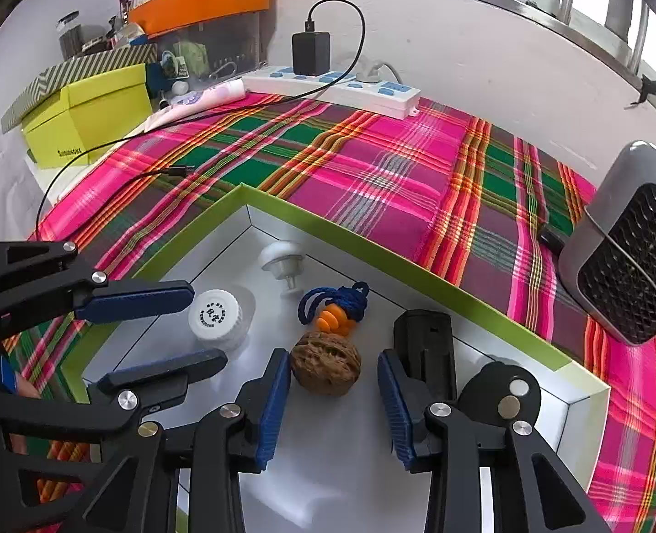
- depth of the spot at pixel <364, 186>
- 0.207 metres.
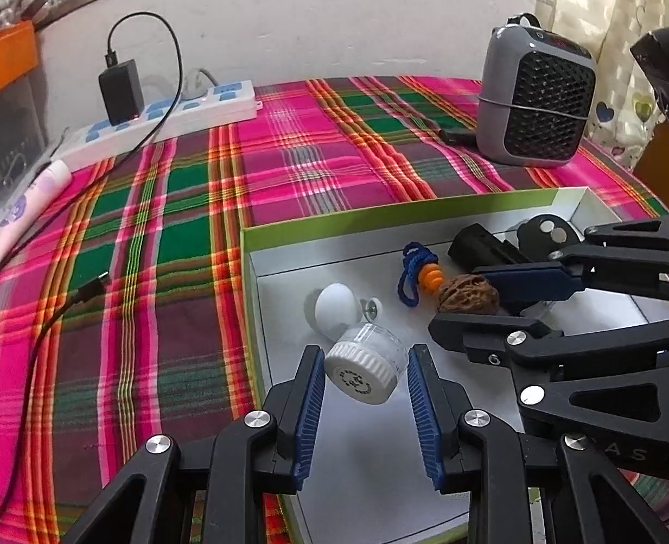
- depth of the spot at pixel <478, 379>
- 0.140 metres.
